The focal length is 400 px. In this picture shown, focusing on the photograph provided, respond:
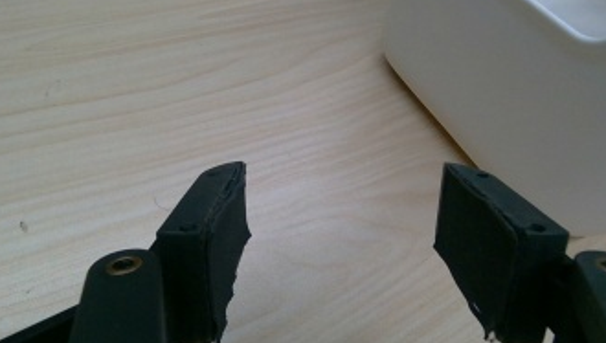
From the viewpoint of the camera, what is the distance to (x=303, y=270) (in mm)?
164

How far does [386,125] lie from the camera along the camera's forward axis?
8.67 inches

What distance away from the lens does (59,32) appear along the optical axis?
23.5 cm

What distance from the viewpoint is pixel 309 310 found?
0.154 m

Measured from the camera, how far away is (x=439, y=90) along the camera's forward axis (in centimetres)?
20.4

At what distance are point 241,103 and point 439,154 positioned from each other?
11.0cm

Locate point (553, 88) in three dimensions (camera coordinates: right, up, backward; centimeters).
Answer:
(9.4, 3.1, -14.7)

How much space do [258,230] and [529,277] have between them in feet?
0.407

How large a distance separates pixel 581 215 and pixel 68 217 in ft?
0.700

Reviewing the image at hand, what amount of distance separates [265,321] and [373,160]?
0.097 metres

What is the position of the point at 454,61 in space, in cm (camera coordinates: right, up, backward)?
(7.2, 5.2, -18.8)

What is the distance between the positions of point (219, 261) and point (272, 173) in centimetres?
10.8

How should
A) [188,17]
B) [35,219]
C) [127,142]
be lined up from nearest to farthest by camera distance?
[35,219] → [127,142] → [188,17]

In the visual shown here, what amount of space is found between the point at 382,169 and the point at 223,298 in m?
0.130

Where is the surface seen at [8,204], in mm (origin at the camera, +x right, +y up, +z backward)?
(-122, -14, -166)

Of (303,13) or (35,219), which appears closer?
(35,219)

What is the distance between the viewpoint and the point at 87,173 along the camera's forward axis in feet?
0.589

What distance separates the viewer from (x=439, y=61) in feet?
0.649

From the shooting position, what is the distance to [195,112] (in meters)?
0.209

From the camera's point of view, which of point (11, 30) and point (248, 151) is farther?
point (11, 30)

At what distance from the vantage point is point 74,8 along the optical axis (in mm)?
251

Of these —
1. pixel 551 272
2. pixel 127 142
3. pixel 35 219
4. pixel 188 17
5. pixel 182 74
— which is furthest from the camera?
pixel 188 17
